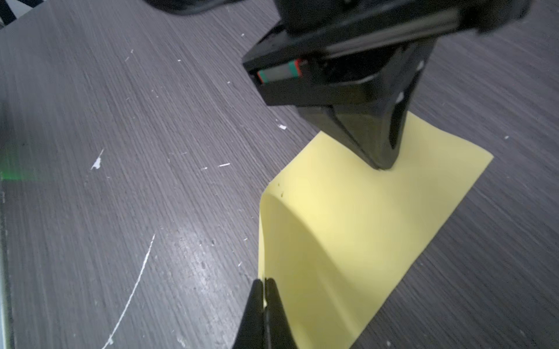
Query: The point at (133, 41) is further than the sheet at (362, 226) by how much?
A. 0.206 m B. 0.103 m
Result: B
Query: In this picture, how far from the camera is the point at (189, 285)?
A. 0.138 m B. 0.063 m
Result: A
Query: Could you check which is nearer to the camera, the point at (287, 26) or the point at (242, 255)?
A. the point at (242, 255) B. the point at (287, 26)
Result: B
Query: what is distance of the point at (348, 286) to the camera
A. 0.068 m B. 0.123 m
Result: B
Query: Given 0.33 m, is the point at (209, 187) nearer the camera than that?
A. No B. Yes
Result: B
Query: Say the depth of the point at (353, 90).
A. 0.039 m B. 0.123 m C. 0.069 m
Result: C
